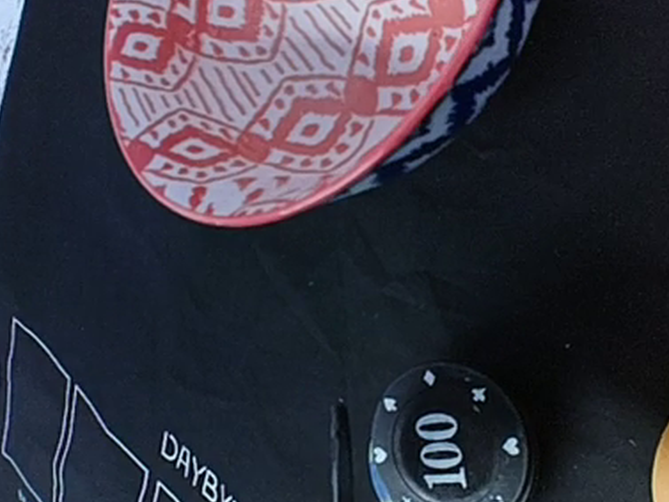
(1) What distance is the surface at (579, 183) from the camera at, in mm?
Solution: 119
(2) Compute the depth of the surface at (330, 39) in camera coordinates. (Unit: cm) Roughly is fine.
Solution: 15
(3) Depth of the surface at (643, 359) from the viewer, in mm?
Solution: 109
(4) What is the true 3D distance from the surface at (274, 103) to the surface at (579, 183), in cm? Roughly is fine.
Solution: 8
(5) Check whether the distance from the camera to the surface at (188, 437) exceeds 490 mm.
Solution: Nope.
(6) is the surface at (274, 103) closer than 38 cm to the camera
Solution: Yep.
